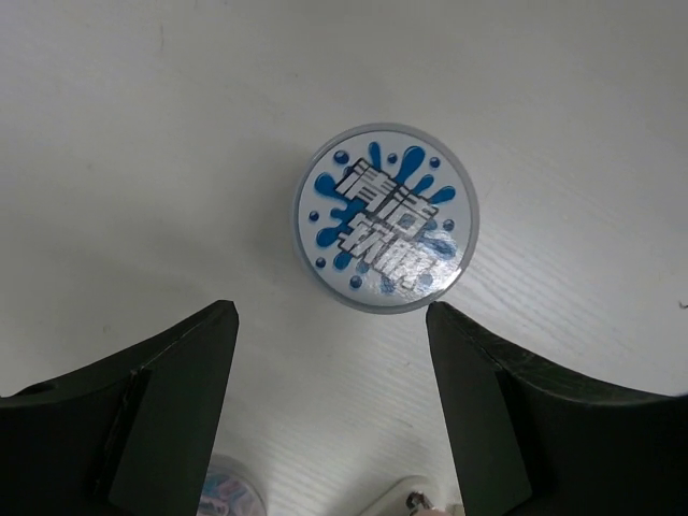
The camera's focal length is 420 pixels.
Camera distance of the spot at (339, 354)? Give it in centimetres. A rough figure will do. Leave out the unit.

21

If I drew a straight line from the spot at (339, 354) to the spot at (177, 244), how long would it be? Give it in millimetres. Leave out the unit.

93

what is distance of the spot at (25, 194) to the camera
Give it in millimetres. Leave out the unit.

190

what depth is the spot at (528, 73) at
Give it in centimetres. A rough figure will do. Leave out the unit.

21

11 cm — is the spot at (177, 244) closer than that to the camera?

no

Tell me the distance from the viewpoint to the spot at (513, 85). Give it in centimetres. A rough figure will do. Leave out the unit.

21

